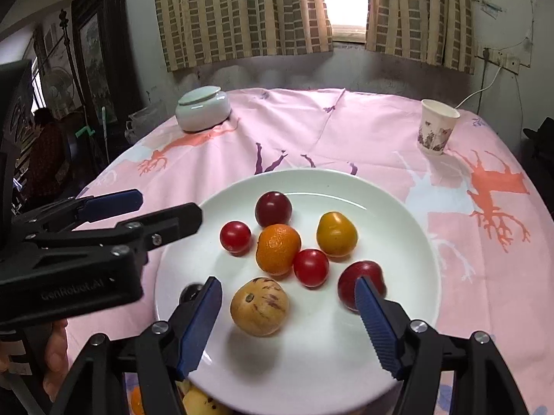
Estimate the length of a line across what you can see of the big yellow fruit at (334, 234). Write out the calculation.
Real size: about 4.1 cm
Endpoints: (320, 219), (351, 251)
Size in the image = sqrt((351 - 320)^2 + (251 - 219)^2) = 45 px
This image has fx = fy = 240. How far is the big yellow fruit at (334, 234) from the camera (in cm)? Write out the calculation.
Depth = focal length * real size / size in the image = 240 * 4.1 / 45 = 21.9 cm
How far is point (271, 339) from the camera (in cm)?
17.4
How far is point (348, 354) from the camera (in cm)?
15.9
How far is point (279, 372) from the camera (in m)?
0.154
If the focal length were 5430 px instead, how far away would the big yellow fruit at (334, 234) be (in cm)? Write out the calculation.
Depth = focal length * real size / size in the image = 5430 * 4.1 / 45 = 494.7 cm
